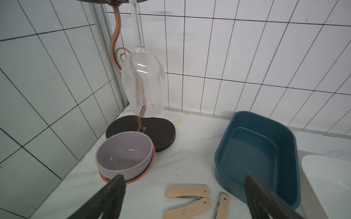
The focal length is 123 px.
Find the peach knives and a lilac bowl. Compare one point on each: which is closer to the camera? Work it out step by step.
Peach knives: at (187, 191), depth ≈ 27.4 cm
Lilac bowl: at (123, 153), depth ≈ 30.2 cm
Depths: 27.4 < 30.2
Closer to the camera: peach knives
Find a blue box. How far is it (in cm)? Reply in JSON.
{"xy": [256, 152], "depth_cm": 35.6}
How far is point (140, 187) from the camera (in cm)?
28.5
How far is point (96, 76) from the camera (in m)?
0.41
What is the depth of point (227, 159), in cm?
33.8
